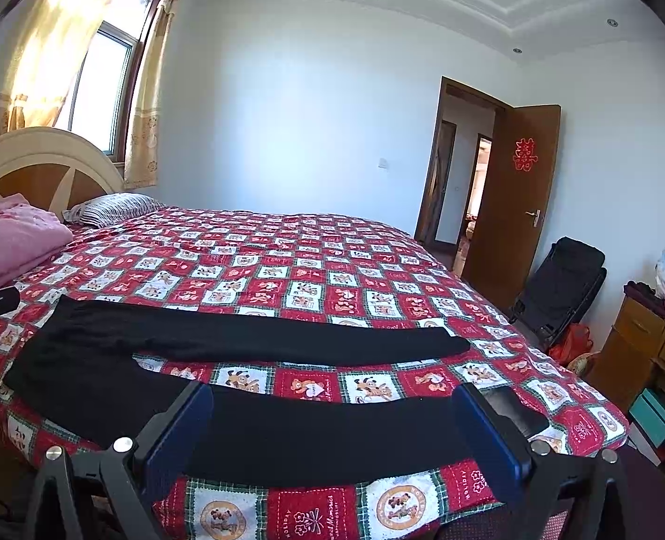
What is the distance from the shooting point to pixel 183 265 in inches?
29.34

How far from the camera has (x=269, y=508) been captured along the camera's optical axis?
20.8cm

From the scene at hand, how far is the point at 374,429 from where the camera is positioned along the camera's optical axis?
11.93 inches

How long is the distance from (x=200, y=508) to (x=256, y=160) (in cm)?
257.1

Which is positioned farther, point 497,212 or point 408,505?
point 497,212

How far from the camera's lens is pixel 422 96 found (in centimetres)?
228.2

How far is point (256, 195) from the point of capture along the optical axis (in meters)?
2.49

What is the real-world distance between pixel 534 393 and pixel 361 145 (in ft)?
8.14

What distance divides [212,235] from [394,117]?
208.1cm

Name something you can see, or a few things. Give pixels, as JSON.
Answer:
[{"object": "cuffs", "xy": [515, 412]}]

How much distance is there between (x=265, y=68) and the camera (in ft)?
6.85

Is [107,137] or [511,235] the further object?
[511,235]

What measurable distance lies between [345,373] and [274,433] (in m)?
0.16

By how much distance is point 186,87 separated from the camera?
2028mm

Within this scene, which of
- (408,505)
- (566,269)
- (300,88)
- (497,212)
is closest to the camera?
(408,505)

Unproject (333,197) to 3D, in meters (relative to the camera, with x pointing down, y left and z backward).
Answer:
(-0.661, -0.009, -2.565)

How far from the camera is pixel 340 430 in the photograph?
30.3cm

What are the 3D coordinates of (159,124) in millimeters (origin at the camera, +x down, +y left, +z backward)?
(-1140, 1290, -1695)
